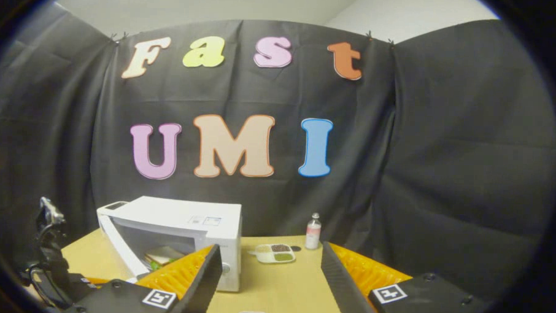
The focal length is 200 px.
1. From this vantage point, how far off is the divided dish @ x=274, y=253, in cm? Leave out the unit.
72.2
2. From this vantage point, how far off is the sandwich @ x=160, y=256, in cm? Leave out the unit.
50.9
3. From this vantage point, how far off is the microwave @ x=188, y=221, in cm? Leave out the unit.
50.0
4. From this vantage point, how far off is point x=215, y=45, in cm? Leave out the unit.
84.7
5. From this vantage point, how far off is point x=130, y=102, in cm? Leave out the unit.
75.8
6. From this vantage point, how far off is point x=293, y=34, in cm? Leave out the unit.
88.7
